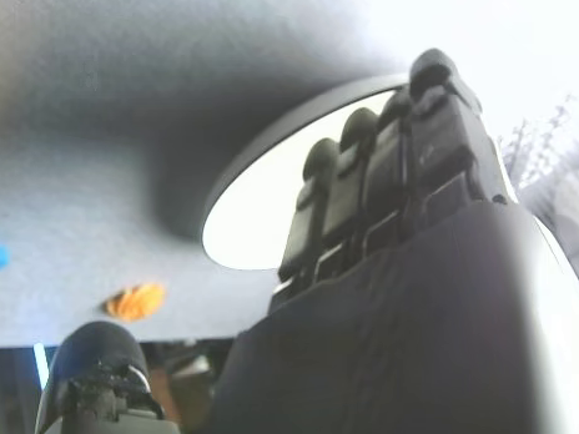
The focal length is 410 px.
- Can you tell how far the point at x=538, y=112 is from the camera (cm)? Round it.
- about 36 centimeters
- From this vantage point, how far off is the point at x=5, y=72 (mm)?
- about 135 millimeters
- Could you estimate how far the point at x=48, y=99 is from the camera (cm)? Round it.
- about 15 centimeters
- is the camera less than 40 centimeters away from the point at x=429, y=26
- yep
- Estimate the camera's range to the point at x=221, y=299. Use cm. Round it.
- about 44 centimeters
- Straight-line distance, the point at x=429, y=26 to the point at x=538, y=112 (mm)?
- about 219 millimeters
